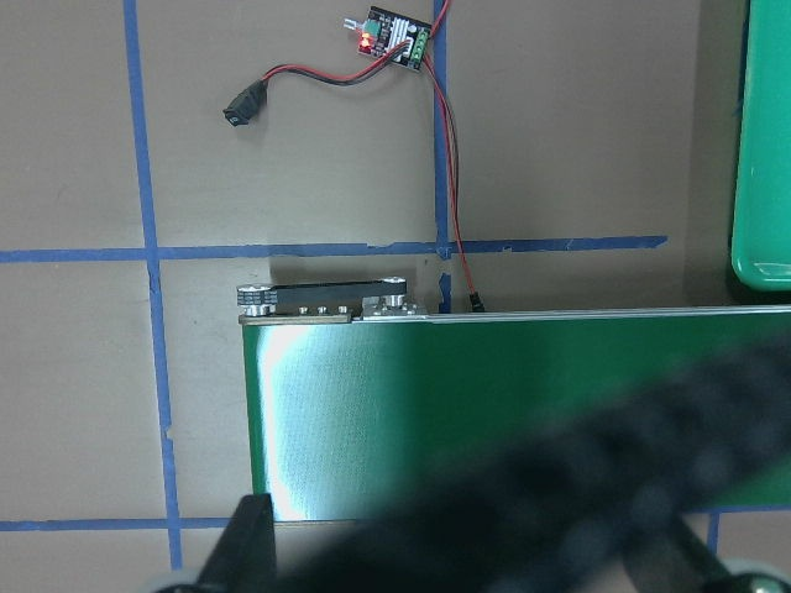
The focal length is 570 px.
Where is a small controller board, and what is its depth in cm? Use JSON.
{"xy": [386, 30], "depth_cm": 44.3}
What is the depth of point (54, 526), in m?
0.511
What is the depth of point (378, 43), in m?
0.445
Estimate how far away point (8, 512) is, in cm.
50.9
